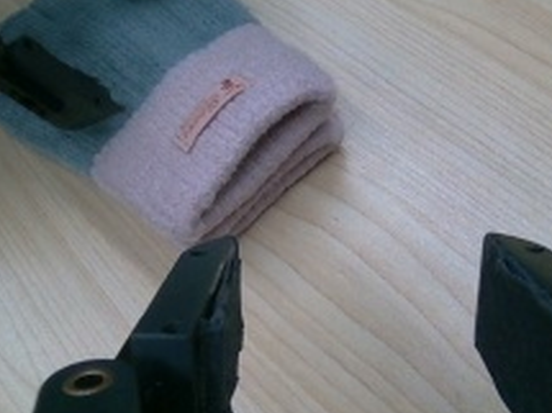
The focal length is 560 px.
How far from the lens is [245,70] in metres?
0.20

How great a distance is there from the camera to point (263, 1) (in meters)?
0.26

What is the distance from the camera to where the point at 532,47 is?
0.742 ft

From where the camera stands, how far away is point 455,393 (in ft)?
0.57

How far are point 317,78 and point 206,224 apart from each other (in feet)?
0.20

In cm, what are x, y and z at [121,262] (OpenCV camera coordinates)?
(-5.8, 2.2, 21.6)

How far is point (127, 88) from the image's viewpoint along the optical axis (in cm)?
22.0

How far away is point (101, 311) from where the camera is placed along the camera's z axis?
20.8cm

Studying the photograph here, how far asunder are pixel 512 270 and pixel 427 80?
156mm

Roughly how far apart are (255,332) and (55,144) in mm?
106

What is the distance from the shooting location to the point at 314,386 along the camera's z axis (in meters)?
0.18

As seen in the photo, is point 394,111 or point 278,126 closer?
point 278,126

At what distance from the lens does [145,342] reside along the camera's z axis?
71 mm

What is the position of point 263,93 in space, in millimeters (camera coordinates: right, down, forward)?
(-4, -37, 187)

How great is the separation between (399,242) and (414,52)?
86mm

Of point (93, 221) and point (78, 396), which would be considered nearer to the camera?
point (78, 396)

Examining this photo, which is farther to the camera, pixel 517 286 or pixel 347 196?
pixel 347 196
